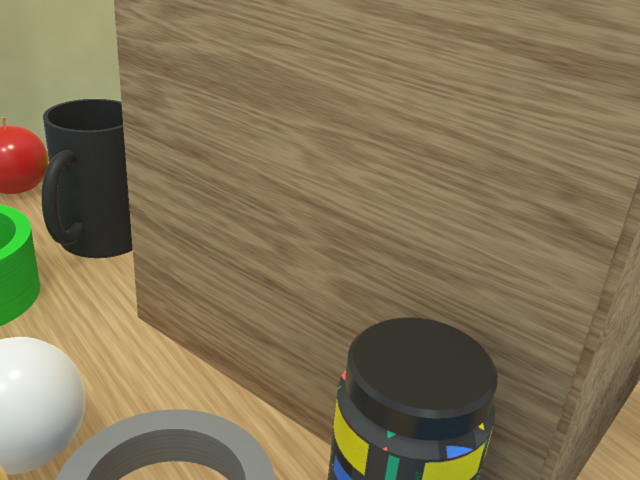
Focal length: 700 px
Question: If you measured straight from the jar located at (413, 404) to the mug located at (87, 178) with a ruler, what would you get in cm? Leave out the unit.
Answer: 33.9

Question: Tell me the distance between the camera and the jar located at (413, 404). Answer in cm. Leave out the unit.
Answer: 24.9

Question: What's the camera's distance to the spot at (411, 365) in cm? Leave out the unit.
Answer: 26.7

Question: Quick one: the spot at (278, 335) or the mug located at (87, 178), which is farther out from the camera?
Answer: mug located at (87, 178)

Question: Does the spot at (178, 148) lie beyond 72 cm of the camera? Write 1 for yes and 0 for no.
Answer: 0

